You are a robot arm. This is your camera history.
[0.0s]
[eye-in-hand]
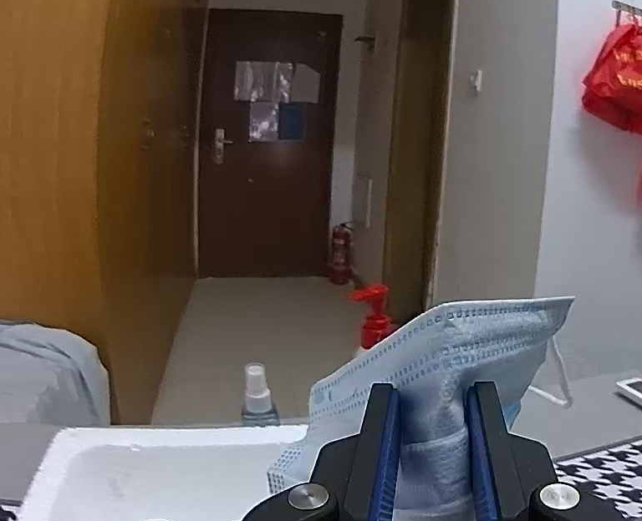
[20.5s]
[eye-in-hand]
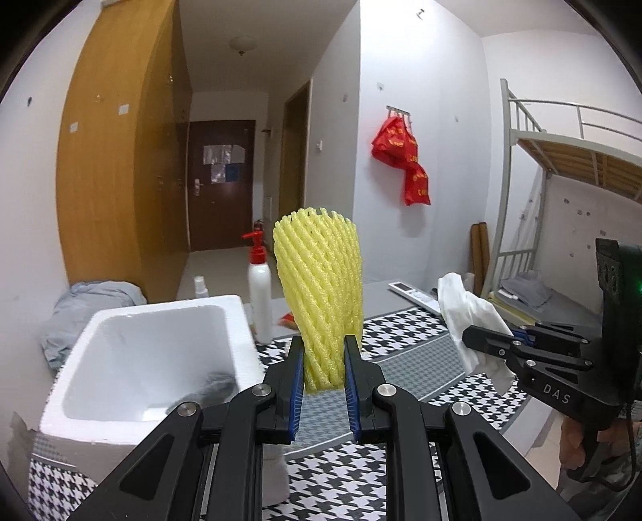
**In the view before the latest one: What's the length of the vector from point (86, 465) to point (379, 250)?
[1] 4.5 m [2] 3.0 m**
2

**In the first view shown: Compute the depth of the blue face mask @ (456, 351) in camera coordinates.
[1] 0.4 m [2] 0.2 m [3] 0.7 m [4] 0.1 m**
4

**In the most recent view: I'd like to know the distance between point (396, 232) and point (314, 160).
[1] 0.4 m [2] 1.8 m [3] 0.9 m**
3

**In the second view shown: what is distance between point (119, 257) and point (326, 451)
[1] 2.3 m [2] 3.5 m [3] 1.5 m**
3

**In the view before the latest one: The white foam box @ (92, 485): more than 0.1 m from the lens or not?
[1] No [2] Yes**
2

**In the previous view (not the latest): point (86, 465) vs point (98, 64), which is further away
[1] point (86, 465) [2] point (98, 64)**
2

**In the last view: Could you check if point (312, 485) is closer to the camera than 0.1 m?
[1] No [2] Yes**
1

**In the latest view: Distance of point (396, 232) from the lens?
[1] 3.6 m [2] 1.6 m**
2

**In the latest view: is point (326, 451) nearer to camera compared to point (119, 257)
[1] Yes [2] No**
1

